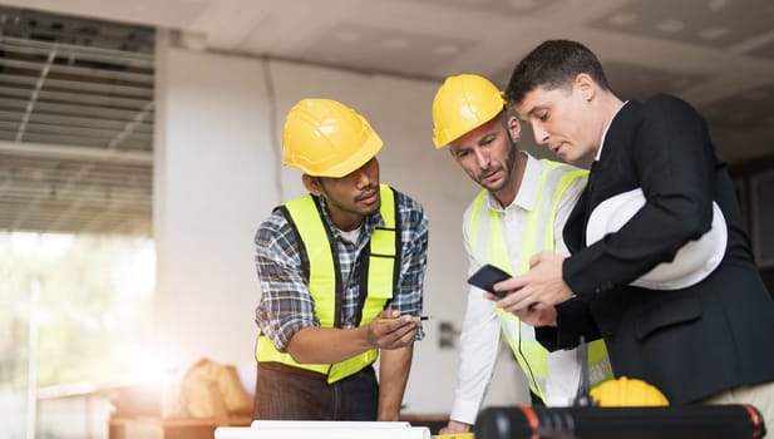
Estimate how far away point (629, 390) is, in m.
1.415
